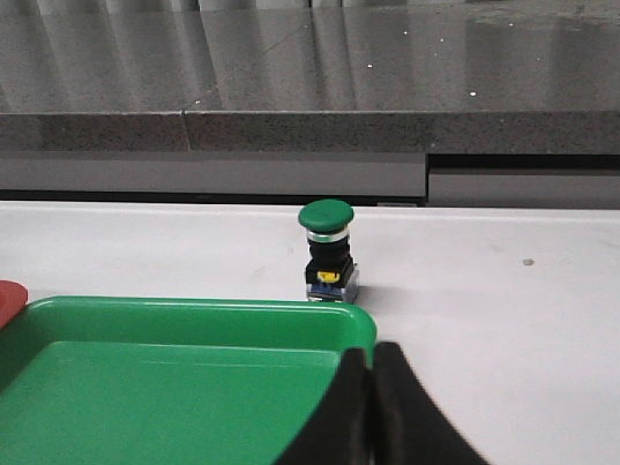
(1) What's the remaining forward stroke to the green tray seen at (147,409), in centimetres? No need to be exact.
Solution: The green tray seen at (147,409) is 18 cm ahead.
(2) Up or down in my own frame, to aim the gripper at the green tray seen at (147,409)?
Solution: For pointing at the green tray seen at (147,409), the required vertical shift in the gripper's own frame is down.
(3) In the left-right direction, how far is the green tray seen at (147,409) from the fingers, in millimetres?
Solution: Best guess: 134 mm left.
